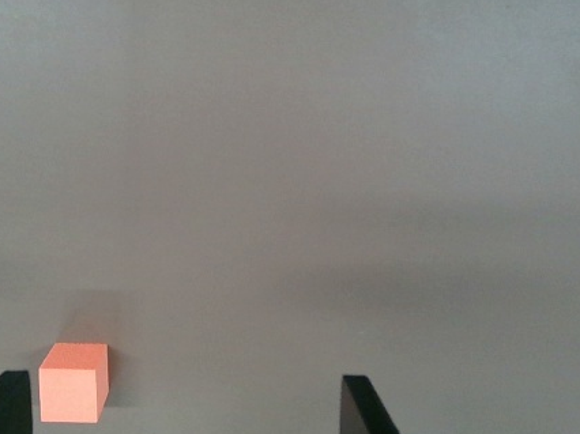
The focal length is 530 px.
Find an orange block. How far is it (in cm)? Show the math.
Pixel: (75, 381)
Edge pixels: (73, 343), (73, 422)
Span in pixels = 422 - 343 = 79 px
Real span ~ 8.3 cm
Depth = focal length * real span / span in pixels = 530 * 8.3 / 79 = 55.7 cm
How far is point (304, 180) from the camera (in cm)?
57.0
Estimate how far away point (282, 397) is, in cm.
62.3
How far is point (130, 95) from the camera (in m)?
0.548
